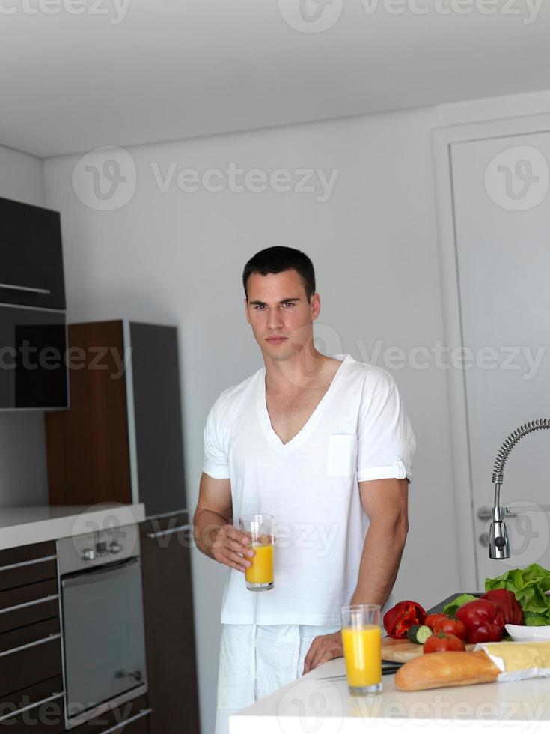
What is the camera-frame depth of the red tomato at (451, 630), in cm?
167.3
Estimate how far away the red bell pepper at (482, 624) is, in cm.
170.1
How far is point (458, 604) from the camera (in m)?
1.941
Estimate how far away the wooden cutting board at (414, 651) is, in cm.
163.0
